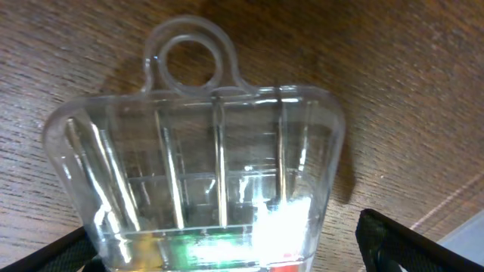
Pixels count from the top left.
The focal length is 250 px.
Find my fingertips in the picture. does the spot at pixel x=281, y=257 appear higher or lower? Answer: In the picture, the spot at pixel x=281, y=257 appears lower than the fingertips.
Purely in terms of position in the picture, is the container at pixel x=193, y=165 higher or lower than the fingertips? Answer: The container at pixel x=193, y=165 is higher in the picture.
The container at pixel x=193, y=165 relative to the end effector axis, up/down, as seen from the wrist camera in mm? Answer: Jog 29 mm up.
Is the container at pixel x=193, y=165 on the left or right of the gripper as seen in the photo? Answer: The answer is left.
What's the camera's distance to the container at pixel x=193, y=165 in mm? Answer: It's roughly 79 mm from the lens.
